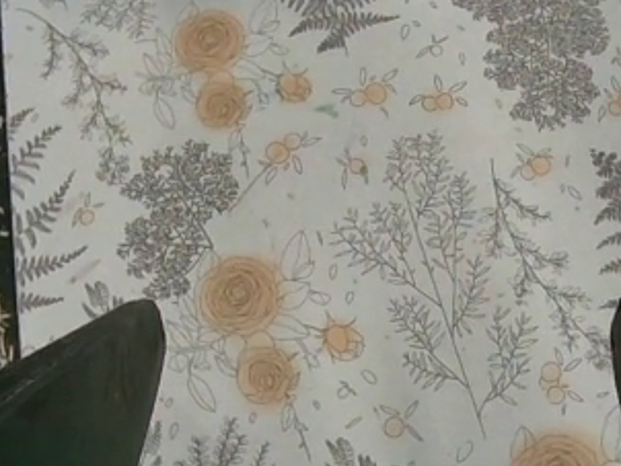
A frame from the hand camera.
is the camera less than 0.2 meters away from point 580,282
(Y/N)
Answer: N
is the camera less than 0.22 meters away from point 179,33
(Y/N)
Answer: N
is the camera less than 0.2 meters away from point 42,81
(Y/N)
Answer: N
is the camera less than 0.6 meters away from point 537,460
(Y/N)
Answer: Y
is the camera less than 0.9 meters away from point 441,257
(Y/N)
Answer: Y
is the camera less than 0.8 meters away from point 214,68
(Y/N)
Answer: Y
